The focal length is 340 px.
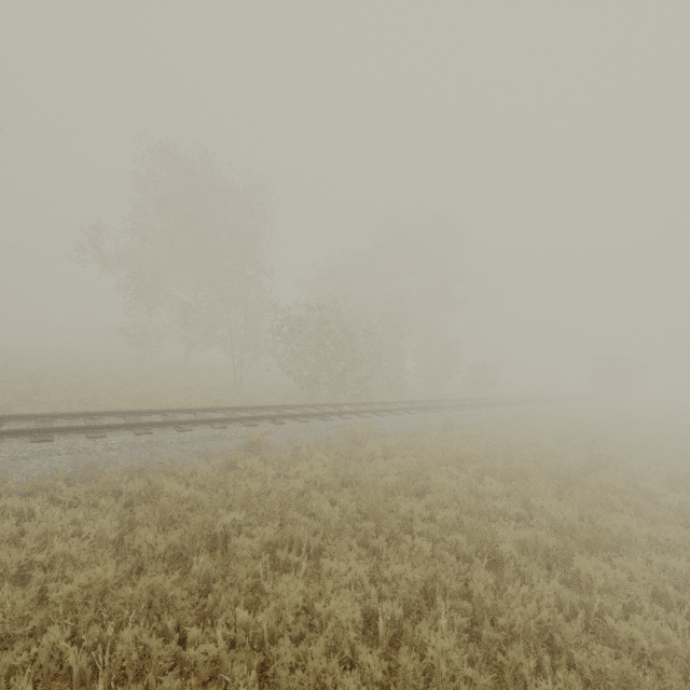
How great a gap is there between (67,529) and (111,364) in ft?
78.7

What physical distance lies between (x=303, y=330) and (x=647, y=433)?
1903 cm

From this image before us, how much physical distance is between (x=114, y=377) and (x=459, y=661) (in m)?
21.4

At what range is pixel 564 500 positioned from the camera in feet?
26.1

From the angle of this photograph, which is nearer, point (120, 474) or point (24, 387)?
point (120, 474)

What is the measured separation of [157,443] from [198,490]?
2747 mm

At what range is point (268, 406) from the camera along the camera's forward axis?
526 inches

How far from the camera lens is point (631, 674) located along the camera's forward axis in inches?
138

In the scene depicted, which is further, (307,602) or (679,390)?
(679,390)

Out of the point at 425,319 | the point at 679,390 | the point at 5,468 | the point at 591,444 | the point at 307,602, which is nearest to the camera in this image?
the point at 307,602

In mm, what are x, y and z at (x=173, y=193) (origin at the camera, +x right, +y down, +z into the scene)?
(-12383, -10908, 24844)

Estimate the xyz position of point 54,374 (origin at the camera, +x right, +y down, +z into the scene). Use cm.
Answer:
(-1565, 160, 1858)

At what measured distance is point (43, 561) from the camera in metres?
4.34

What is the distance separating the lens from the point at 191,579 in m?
4.41

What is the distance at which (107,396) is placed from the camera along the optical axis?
1391 cm

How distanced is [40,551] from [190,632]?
8.44ft

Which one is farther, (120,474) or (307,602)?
(120,474)

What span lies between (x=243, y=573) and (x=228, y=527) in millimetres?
1627

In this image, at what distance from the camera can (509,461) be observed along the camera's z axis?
1098cm

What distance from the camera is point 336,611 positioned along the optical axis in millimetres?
3822

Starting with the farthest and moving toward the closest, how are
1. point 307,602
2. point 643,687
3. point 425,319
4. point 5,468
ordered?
point 425,319 → point 5,468 → point 307,602 → point 643,687
